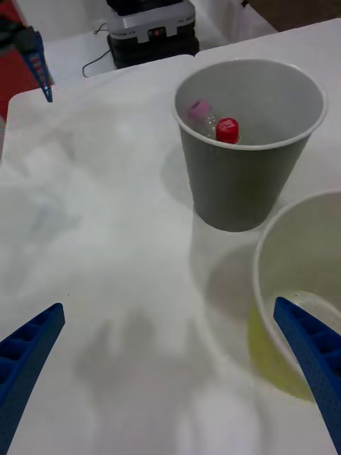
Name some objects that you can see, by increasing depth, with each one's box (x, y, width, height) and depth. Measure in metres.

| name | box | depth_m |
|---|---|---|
| plastic bottle | [188, 100, 33, 39] | 0.451 |
| gray bucket | [173, 60, 154, 172] | 0.454 |
| gray black machine | [107, 0, 92, 68] | 2.049 |

